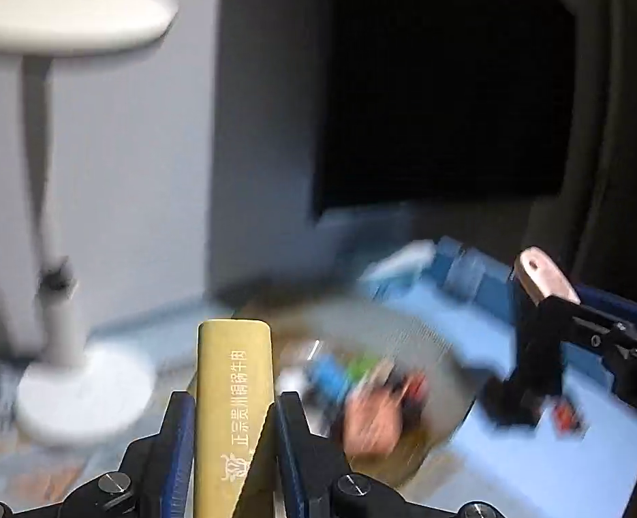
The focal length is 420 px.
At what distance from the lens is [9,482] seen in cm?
25.9

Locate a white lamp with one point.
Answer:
(53, 196)

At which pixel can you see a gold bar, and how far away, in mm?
(235, 442), 106 mm

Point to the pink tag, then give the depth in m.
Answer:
(544,278), 0.197 m

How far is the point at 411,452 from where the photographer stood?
388 millimetres

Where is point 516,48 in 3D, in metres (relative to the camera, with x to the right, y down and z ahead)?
(0.398, -0.403, 0.670)

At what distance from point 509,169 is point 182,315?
68.9cm

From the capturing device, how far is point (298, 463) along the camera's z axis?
0.278 feet

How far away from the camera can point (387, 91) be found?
1.630 ft

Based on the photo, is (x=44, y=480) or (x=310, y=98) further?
(x=310, y=98)

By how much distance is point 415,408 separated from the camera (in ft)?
1.344

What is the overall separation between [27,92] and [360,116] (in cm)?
36.1

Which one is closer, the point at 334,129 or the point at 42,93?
the point at 42,93

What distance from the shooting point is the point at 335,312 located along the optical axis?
1.763 ft

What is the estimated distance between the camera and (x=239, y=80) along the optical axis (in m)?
0.478

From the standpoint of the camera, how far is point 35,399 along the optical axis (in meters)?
0.341

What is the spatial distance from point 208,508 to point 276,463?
2.3cm

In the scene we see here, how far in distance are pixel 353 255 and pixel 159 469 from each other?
2.046 ft

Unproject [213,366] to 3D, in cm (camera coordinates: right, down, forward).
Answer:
(-3.1, 3.2, 11.9)

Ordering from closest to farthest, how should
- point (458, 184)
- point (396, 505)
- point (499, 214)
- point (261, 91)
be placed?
point (396, 505)
point (261, 91)
point (458, 184)
point (499, 214)
